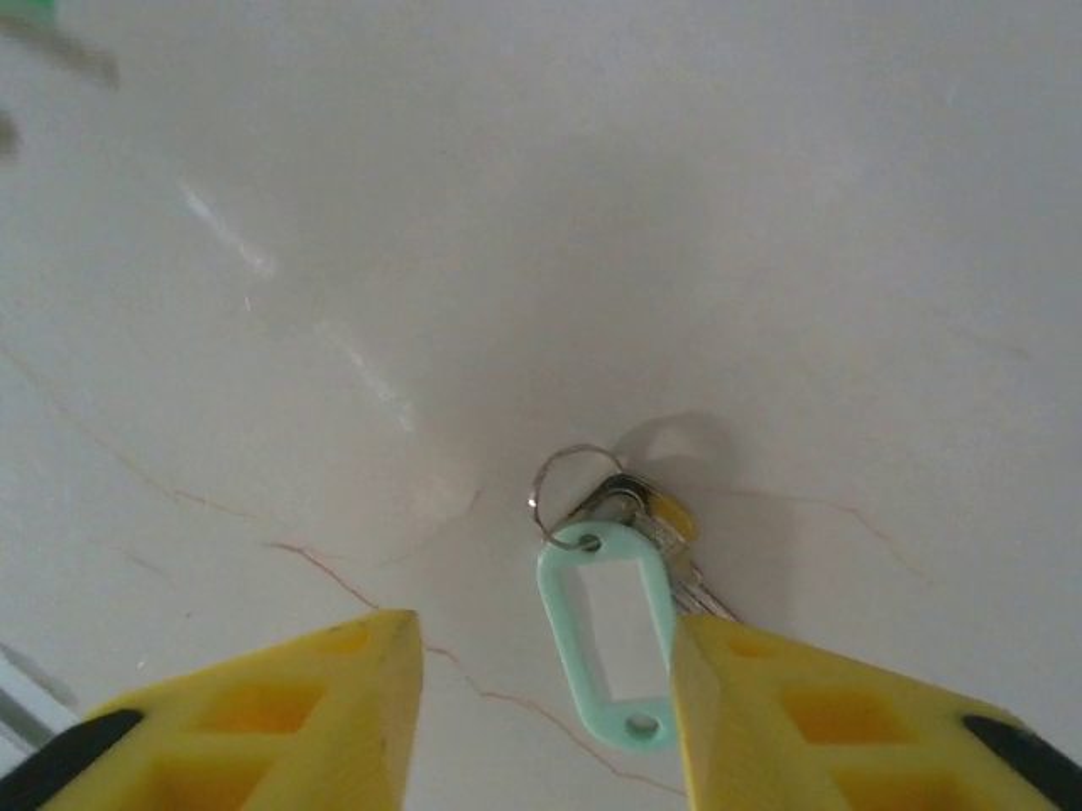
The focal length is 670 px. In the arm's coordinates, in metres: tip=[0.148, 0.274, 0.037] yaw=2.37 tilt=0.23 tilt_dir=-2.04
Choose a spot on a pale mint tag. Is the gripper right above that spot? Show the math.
Pale mint tag: at (609, 634)
Spot straight below the gripper: (556, 562)
Gap right in the image ≈ 0.010 m
Gap up in the image ≈ -0.014 m
Image right, in the arm's axes = (cos(yaw), sin(yaw)) = (cos(2.37), sin(2.37)) = (-0.717, 0.697)
Image up, in the arm's axes = (-sin(yaw), cos(yaw)) = (-0.697, -0.717)
Move = gap right × image right + gap up × image up = 0.010 × (-0.717, 0.697) + (-0.014) × (-0.697, -0.717) = (0.003, 0.017) m
Goal = tip + move = (0.148, 0.274) + (0.003, 0.017) = (0.151, 0.291) m
Length of the move = √(0.003² + 0.017²) = 0.017 m
Lined up (within 0.02 m)? 0.017 < 0.02, so yes
